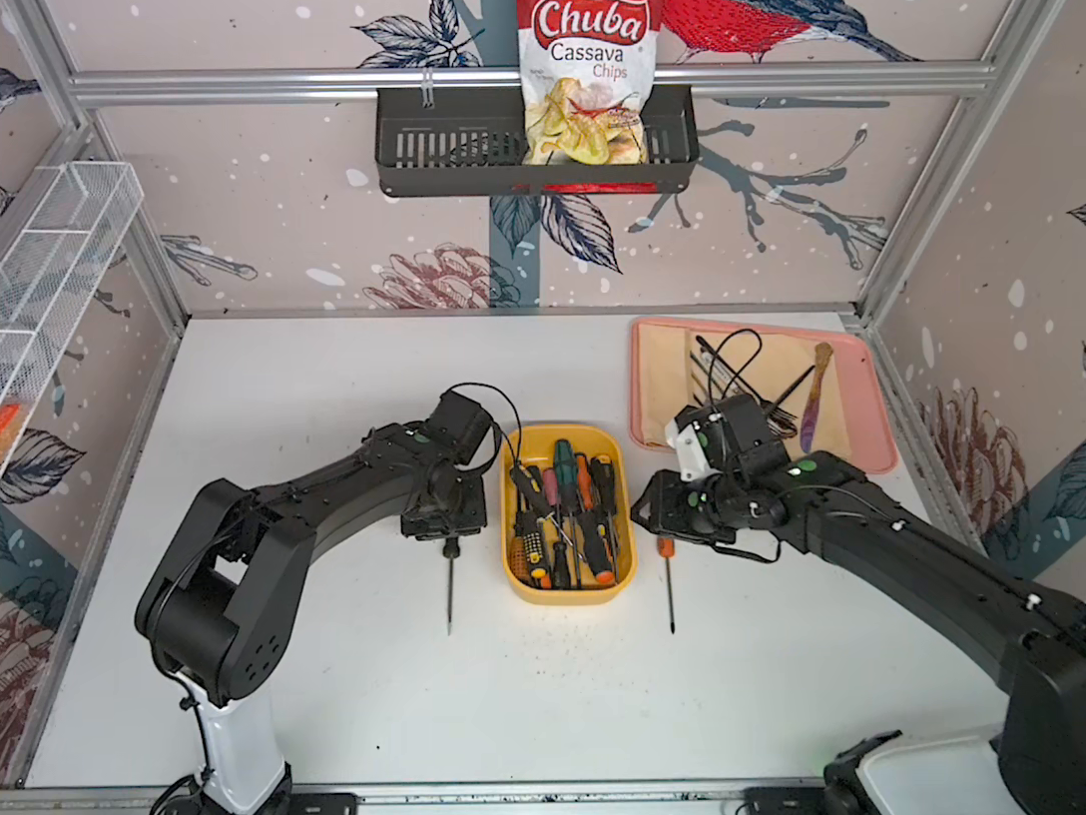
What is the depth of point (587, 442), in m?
1.014
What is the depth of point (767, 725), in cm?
83.0
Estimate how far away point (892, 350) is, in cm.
122.7
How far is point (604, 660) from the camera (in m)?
0.865
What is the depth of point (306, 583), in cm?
51.8
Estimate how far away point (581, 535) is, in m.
0.937
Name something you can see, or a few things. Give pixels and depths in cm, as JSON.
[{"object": "wooden handled knife", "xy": [824, 350], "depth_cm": 116.4}]
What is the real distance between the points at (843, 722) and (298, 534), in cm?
67.3
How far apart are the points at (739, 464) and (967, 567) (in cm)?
20.0
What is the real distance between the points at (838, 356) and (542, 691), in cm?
71.3
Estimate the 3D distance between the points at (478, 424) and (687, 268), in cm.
61.7
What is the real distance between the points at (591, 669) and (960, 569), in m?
0.464
